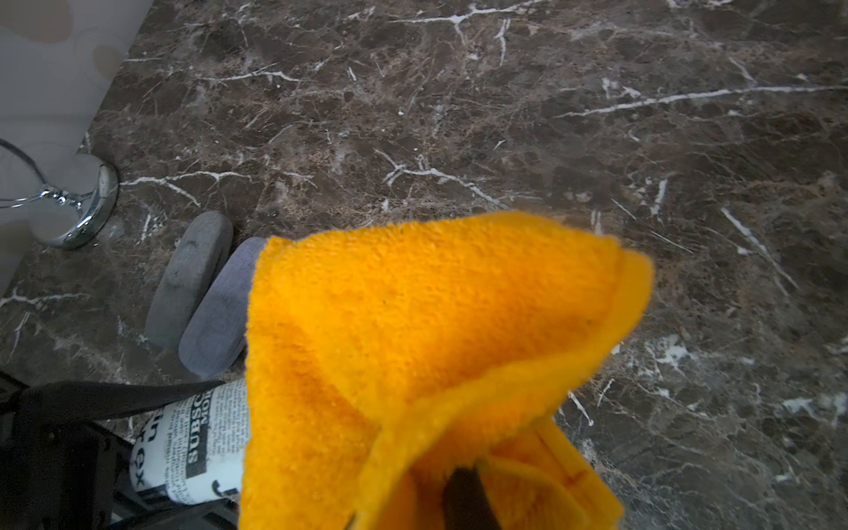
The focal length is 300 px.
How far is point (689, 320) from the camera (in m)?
0.274
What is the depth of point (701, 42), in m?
0.331
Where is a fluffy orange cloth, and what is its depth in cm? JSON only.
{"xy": [428, 334], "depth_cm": 7.8}
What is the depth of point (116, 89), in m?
0.530
